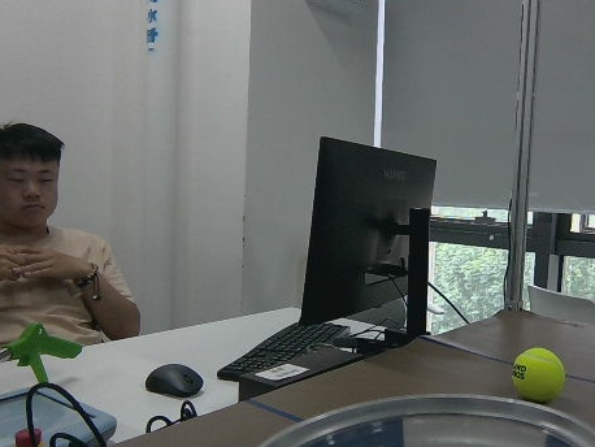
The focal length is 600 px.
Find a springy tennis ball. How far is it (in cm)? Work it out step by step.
Location: (538, 373)
Edge pixels: (512, 374), (564, 374)
Apparent size = 564 − 512 = 52 px
Physical size ≈ 6.6 cm
Distance = focal length × physical size ÷ apparent size = 600 × 6.6 ÷ 52 = 76.2 cm
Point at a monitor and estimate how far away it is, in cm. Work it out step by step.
Location: (374, 191)
Edge pixels: (363, 309), (381, 148)
Apparent size = √((381 − 363)² + (309 − 148)²) = 162 px
Physical size ≈ 31.2 cm
Distance = focal length × physical size ÷ apparent size = 600 × 31.2 ÷ 162 = 115.6 cm
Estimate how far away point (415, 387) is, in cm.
82.0
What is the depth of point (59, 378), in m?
1.070
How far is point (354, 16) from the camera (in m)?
2.806
